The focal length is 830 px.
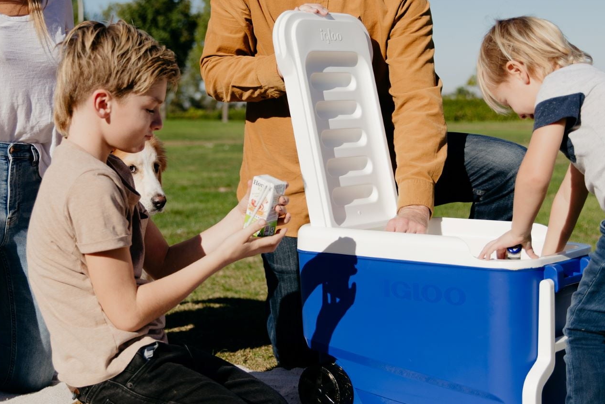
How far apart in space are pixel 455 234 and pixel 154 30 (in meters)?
46.1

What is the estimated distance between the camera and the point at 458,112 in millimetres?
52019

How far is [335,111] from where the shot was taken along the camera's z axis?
3.50 meters

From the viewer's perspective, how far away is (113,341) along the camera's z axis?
2661 mm

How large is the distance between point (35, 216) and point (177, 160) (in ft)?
53.2

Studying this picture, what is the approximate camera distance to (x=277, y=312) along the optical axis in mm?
3857

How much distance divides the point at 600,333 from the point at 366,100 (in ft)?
4.51

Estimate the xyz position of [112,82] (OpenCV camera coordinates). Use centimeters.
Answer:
(-62, -39, 264)

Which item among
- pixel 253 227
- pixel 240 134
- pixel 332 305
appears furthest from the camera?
pixel 240 134

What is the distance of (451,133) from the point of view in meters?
3.75

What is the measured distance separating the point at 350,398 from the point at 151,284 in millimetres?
1090

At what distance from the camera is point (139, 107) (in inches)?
105

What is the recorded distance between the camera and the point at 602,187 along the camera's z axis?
2.82 m

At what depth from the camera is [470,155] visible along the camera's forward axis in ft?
12.1

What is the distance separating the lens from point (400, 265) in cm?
300

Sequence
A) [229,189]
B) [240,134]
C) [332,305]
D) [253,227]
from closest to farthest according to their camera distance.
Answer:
[253,227], [332,305], [229,189], [240,134]

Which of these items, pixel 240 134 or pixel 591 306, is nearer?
pixel 591 306

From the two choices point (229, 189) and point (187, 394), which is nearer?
point (187, 394)

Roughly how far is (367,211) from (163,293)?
118 cm

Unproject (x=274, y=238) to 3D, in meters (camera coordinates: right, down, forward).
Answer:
(-0.09, 0.12, 2.68)

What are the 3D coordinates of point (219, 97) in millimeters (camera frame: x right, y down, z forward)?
(-390, -489, 3840)

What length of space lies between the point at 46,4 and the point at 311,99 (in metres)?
1.21

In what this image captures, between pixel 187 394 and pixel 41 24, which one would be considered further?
pixel 41 24
